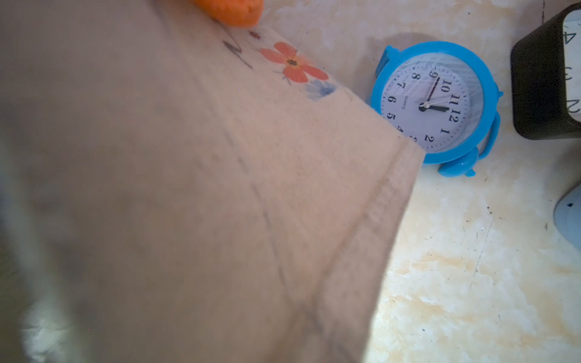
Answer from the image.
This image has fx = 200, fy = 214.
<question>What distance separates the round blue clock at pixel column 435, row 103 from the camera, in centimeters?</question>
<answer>19.1cm.</answer>
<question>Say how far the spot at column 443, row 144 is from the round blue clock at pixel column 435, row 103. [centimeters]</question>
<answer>3.6cm.</answer>
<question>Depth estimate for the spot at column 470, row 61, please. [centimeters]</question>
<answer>17.9cm.</answer>
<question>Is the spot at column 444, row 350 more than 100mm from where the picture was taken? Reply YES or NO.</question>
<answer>YES.</answer>
